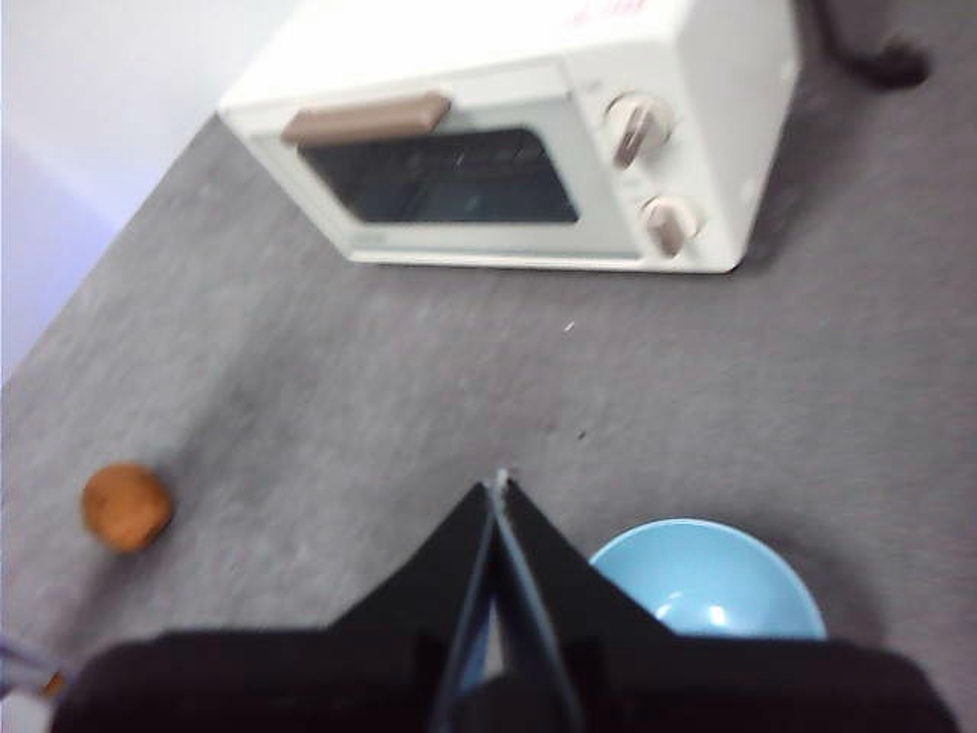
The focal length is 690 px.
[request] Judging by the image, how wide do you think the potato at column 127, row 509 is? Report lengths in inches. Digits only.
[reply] 2.9
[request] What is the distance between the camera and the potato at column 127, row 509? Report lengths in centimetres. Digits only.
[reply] 54.4
